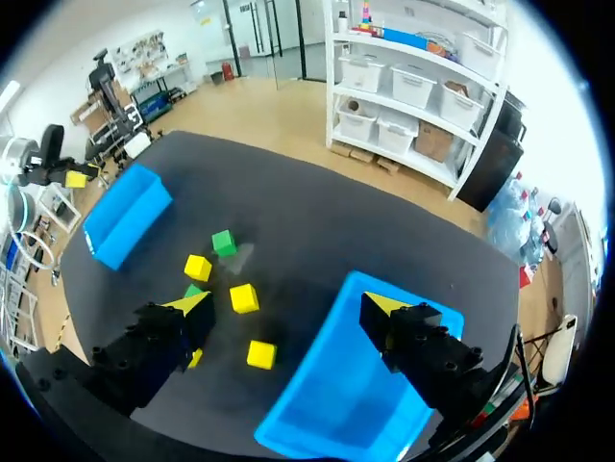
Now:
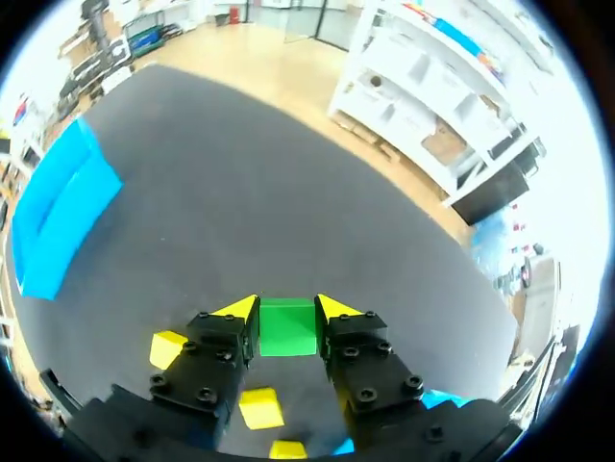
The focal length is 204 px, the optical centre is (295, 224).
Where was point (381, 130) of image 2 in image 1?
[373, 147]
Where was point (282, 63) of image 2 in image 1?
[280, 109]
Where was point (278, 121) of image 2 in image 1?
[258, 156]
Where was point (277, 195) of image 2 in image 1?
[258, 192]
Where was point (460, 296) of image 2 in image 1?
[403, 231]
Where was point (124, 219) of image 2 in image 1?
[176, 218]
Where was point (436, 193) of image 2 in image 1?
[441, 191]
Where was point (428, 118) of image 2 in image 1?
[410, 124]
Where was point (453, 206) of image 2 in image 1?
[459, 197]
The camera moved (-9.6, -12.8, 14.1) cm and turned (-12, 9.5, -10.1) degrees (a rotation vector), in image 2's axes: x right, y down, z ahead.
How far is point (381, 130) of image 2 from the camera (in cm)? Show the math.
Match in image 1: (373, 147)
Lens distortion: too large to triangulate
Estimated depth ~ 115.7 cm
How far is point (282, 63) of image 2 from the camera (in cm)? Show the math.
Match in image 1: (280, 109)
Lens distortion: too large to triangulate
Estimated depth ~ 158.1 cm
